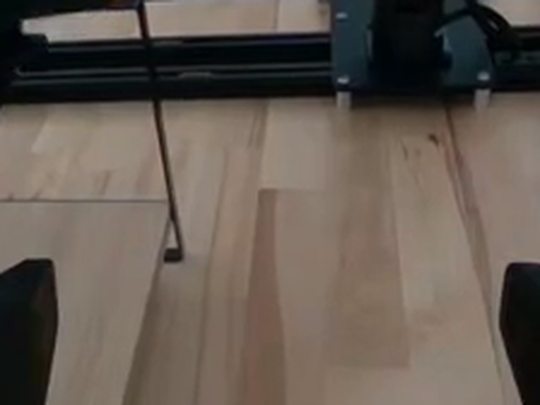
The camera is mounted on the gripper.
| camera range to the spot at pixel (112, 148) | 23.6 in |
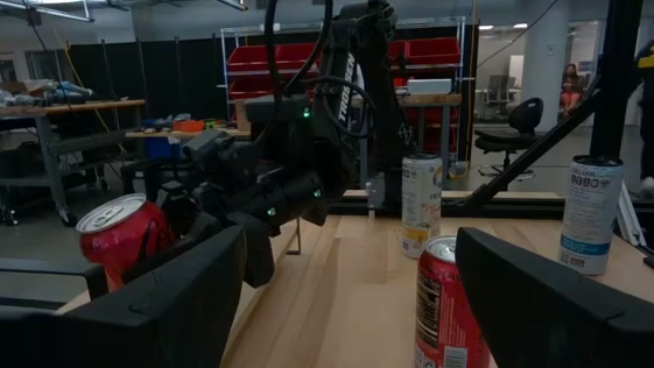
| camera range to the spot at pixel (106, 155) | 141.4 in |
